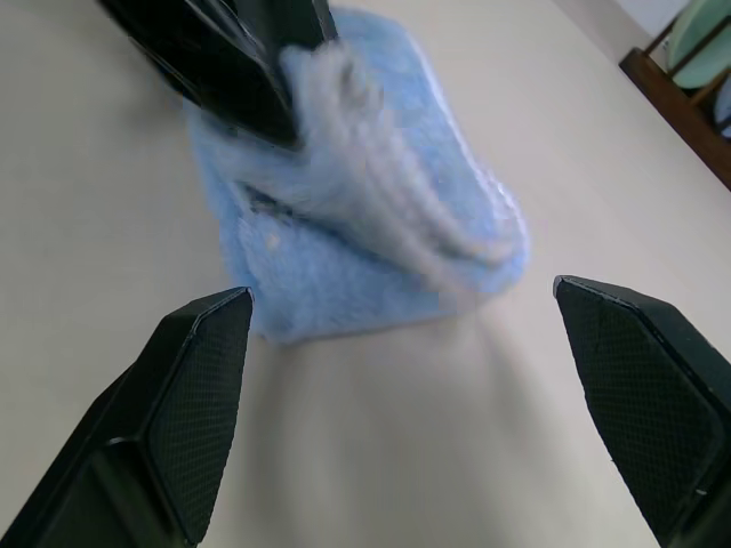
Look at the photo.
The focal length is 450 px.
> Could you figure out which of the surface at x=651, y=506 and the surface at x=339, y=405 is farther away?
Farther: the surface at x=339, y=405
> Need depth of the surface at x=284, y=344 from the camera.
I'd say 5.4 in.
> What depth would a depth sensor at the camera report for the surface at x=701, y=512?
Depth: 2.4 in.
